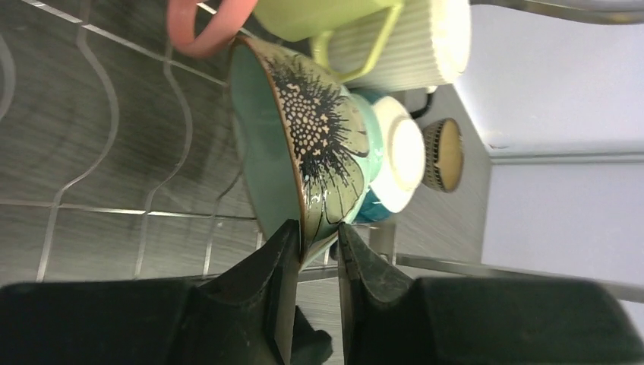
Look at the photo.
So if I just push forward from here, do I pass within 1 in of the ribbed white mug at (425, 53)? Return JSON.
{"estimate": false}
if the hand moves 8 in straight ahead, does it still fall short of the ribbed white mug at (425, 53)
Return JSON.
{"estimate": false}
